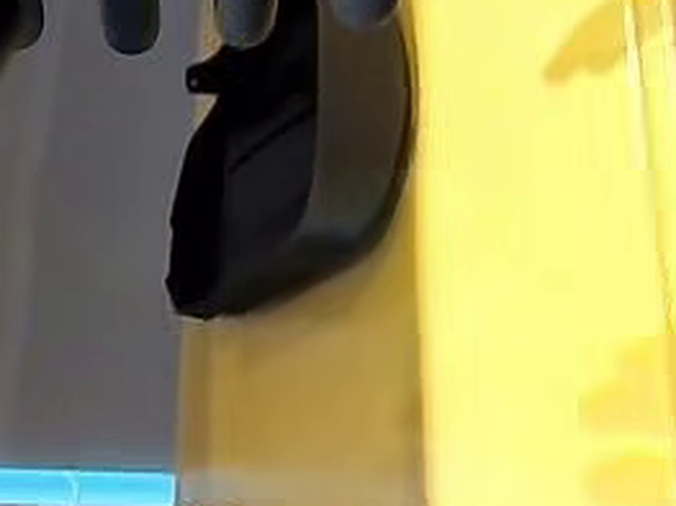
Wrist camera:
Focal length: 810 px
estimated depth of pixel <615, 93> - 19.0 centimetres.
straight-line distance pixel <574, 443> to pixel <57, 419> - 69.5 centimetres.
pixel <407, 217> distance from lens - 29.8 centimetres.
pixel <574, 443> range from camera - 19.5 centimetres.
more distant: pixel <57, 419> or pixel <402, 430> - Pixel <57, 419>.
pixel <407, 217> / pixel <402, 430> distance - 7.3 centimetres.
